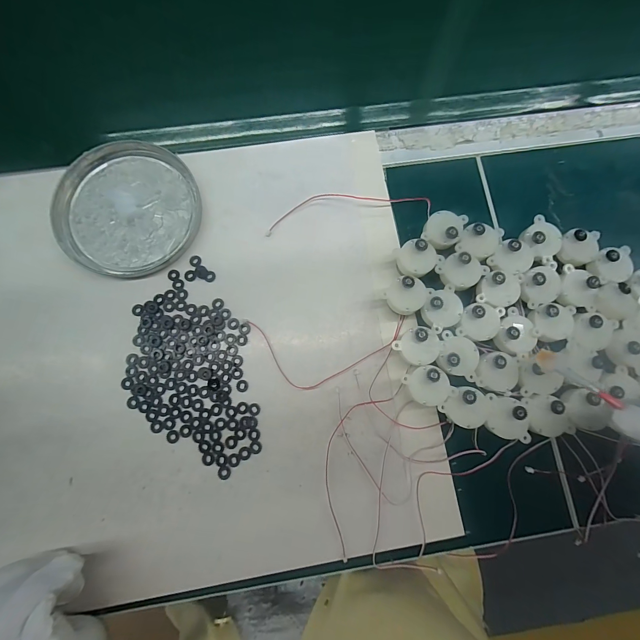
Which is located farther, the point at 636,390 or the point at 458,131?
the point at 458,131

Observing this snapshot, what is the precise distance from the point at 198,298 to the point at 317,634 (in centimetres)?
27.0

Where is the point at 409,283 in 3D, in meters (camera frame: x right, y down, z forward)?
(0.075, -0.031, 0.255)

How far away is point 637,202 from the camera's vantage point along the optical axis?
0.301 meters

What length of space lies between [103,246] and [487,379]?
0.361m

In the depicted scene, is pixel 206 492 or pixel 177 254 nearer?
pixel 206 492

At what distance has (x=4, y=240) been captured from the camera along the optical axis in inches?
11.54

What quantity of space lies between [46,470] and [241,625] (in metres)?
0.198

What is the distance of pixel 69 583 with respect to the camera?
0.197m

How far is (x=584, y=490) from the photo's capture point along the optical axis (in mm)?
253

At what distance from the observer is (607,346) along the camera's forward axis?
25.5 cm

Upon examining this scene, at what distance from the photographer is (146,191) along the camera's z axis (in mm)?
294

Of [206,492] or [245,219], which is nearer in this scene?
[206,492]

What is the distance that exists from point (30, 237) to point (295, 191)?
0.886 ft

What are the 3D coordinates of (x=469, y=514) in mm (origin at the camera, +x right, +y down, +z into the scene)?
(124, 162, 253)

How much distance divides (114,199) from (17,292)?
0.132 metres

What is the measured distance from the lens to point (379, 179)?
304 mm

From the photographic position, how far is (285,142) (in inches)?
12.22

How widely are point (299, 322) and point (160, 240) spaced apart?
0.153 metres

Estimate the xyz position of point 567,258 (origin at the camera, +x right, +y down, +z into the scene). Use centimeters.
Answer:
(21.7, -5.4, 26.7)

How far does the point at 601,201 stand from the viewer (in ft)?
0.984
